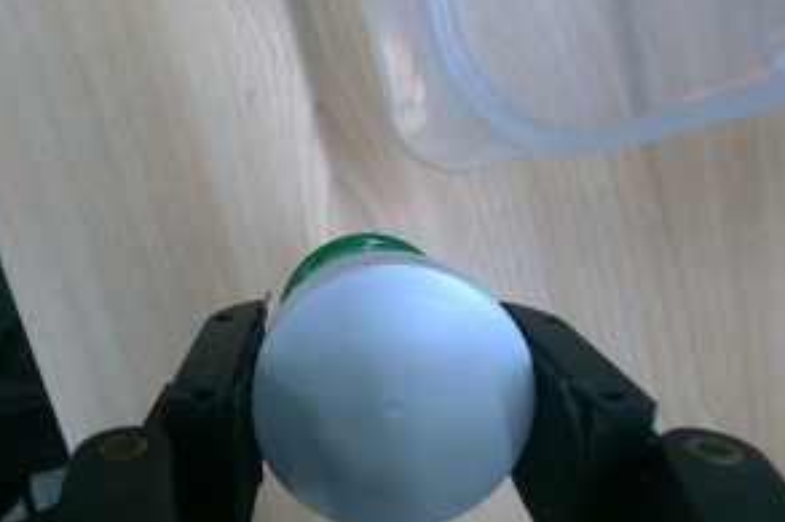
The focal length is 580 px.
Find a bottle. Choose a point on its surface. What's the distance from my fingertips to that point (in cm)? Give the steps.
Where the fingertips would meet: at (374, 344), depth ≈ 11.2 cm
Bottle: at (389, 389), depth ≈ 8.0 cm
Forward = object depth − fingertip depth = 8.0 − 11.2 = -3.2 cm
Right of the fingertips ≈ 0.0 cm
Down from the fingertips ≈ 0.4 cm
Distance = √(forward² + right² + down²) = √((-3.2)² + 0.0² + 0.4²) = 3.2 cm
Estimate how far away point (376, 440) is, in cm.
8.1
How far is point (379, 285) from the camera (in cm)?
7.9
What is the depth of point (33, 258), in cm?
22.2
